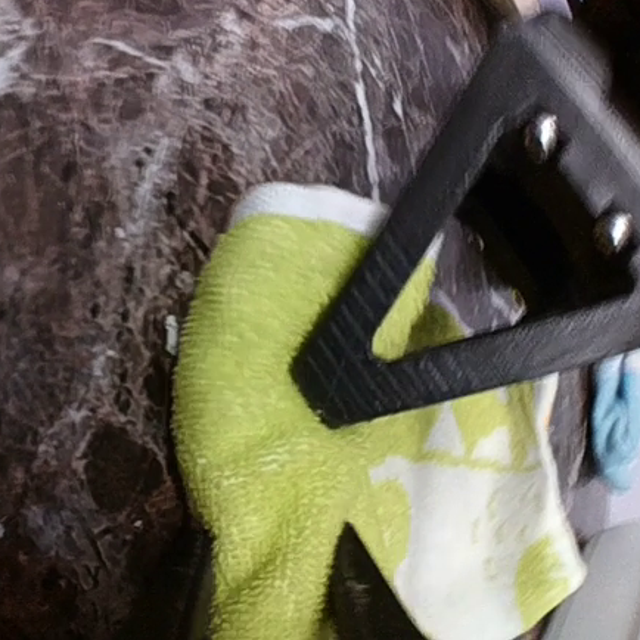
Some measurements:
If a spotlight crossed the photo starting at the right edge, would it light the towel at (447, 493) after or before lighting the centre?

Before

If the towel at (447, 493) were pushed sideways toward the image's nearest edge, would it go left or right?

Right

